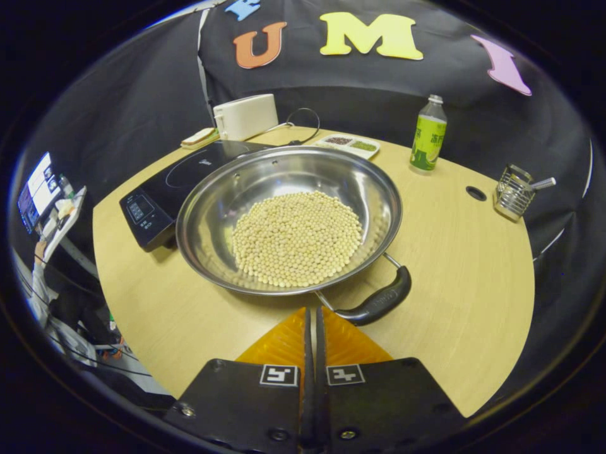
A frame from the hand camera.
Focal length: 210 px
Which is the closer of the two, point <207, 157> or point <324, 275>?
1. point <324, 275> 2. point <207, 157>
1.
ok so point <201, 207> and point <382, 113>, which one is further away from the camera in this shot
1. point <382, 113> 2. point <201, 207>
1.
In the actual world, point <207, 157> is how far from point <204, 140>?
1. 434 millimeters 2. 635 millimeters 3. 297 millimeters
3.
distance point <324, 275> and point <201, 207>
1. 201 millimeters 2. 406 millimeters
1.
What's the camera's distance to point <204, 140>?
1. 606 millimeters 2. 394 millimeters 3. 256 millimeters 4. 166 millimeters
1.
